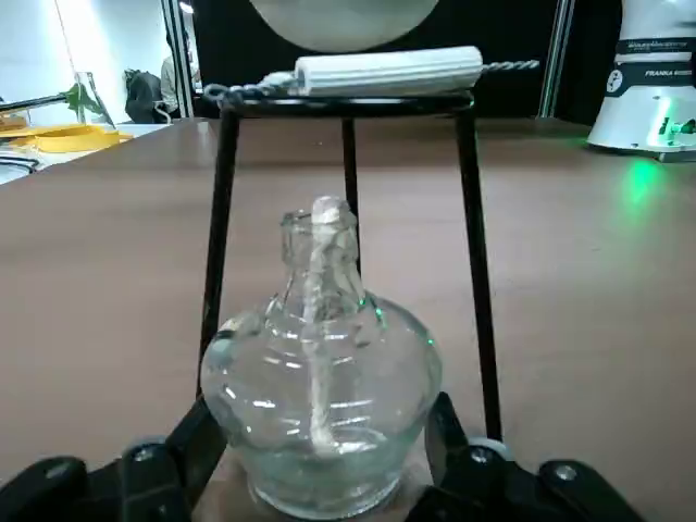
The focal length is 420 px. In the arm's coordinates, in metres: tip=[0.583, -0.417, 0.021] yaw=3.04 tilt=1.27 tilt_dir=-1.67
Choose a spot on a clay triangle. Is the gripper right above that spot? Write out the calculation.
Clay triangle: at (386, 73)
Where the gripper would land: (327, 403)
Gap right in the image ≈ 0.021 m
Gap up in the image ≈ 0.009 m
Image right, in the arm's axes = (cos(yaw), sin(yaw)) = (cos(3.04), sin(3.04)) = (-0.995, 0.101)
Image up, in the arm's axes = (-sin(yaw), cos(yaw)) = (-0.101, -0.995)
Move = gap right × image right + gap up × image up = 0.021 × (-0.995, 0.101) + 0.009 × (-0.101, -0.995) = (-0.022, -0.007) m
Target = tip + move = (0.583, -0.417) + (-0.022, -0.007) = (0.561, -0.424) m
Length of the move = √((-0.022)² + (-0.007)²) = 0.023 m
Lined up (within 0.02 m)? 0.023 ≥ 0.02, so no
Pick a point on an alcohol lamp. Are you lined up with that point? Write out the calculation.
Alcohol lamp: at (322, 382)
Where the gripper would land: (327, 403)
Gap right in the image ≈ 0.002 m
Gap up in the image ≈ -0.028 m (measured parallel to the ground, though from here the point appears above the landing spot)
Image right, in the arm's axes = (cos(yaw), sin(yaw)) = (cos(3.04), sin(3.04)) = (-0.995, 0.101)
Image up, in the arm's axes = (-sin(yaw), cos(yaw)) = (-0.101, -0.995)
Move = gap right × image right + gap up × image up = 0.002 × (-0.995, 0.101) + (-0.028) × (-0.101, -0.995) = (0.001, 0.028) m
Target = tip + move = (0.583, -0.417) + (0.001, 0.028) = (0.584, -0.389) m
Length of the move = √(0.001² + 0.028²) = 0.028 m
Lined up (within 0.02 m)? 0.028 ≥ 0.02, so no
